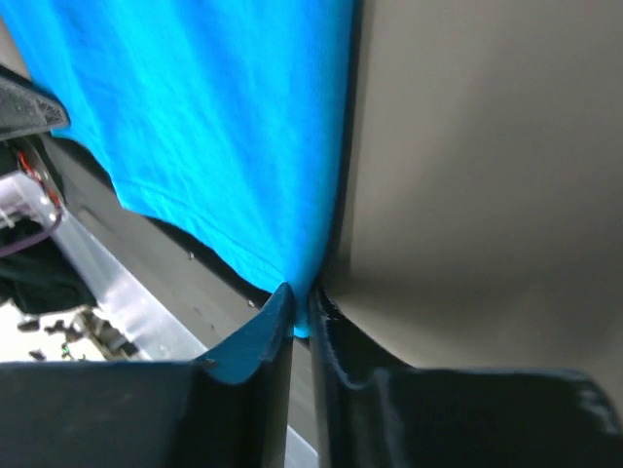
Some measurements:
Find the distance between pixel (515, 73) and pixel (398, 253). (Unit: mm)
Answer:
It's about 55 mm.
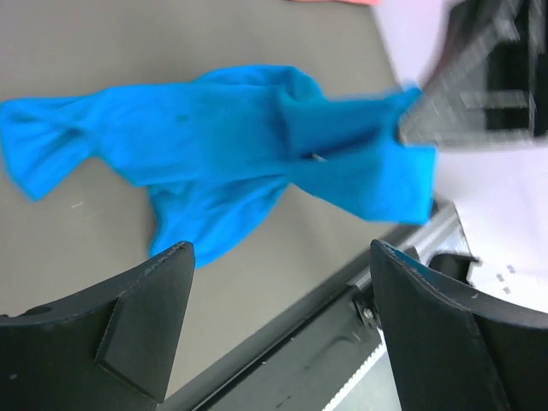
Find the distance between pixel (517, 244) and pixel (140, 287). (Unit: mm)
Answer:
It's about 842 mm.
